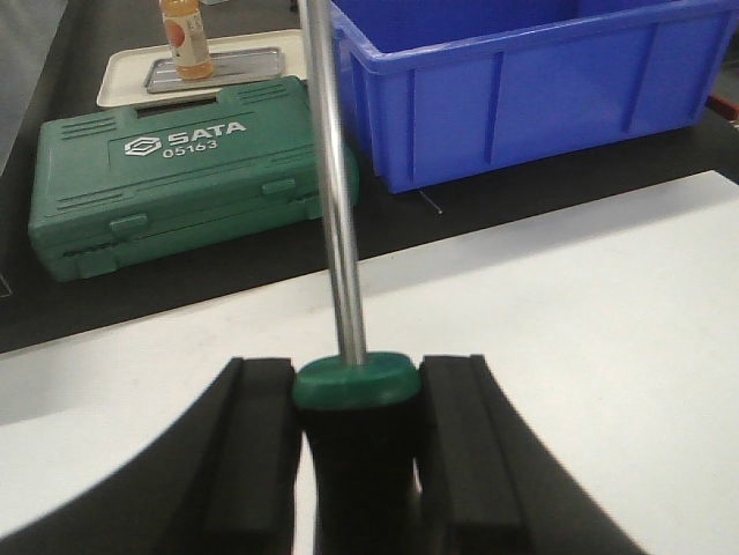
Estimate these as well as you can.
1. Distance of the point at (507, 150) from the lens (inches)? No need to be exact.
That's 27 inches.
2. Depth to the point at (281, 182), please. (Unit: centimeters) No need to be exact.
Approximately 61 centimeters.
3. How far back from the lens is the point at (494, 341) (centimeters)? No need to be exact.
Close to 55 centimeters.
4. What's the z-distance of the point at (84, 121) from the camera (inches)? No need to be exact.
The point at (84, 121) sits about 28 inches away.
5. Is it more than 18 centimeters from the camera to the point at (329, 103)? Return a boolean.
false
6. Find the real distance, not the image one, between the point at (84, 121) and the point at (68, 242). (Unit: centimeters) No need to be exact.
Best guess: 22 centimeters.
